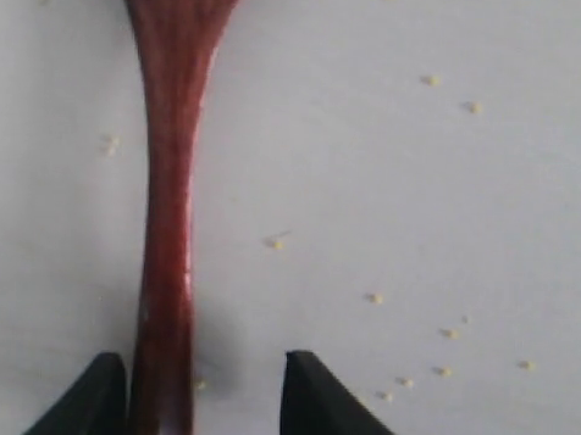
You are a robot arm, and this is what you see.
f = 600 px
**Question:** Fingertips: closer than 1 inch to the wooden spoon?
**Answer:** Nope

